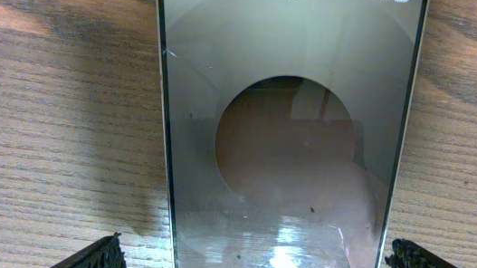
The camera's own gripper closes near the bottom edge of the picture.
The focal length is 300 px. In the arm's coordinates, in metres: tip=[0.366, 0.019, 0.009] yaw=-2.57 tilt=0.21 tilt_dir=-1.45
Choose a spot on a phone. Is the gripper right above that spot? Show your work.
Phone: pixel (290, 60)
Spot straight below the gripper: (261, 240)
Offset right in the picture ~ 0.008 m
Offset up in the picture ~ 0.061 m
Picture right, in the arm's axes = (cos(yaw), sin(yaw)) = (cos(-2.57), sin(-2.57)) = (-0.841, -0.541)
Picture up, in the arm's axes = (-sin(yaw), cos(yaw)) = (0.541, -0.841)
Move = offset right * picture right + offset up * picture up = 0.008 * (-0.841, -0.541) + 0.061 * (0.541, -0.841) = (0.026, -0.056) m
Target = tip + move = (0.366, 0.019) + (0.026, -0.056) = (0.392, -0.037) m
Length of the move = sqrt(0.026**2 + (-0.056)**2) = 0.062 m
Lined up (within 0.02 m)? 0.062 >= 0.02, so no
